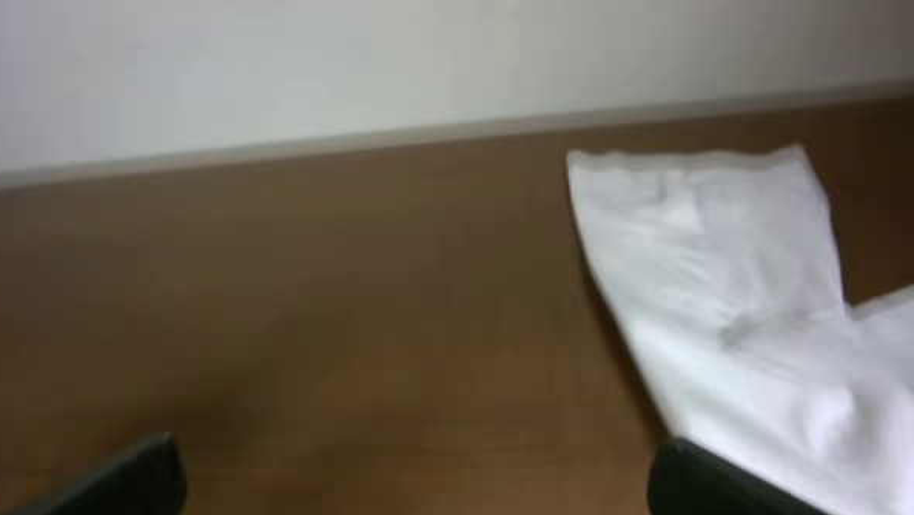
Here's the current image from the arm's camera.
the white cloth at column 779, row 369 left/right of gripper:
Right.
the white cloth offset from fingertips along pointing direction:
18.4cm.
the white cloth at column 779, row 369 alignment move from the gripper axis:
Right by 22.2cm / down by 10.8cm.
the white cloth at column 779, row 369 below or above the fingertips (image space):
Above.
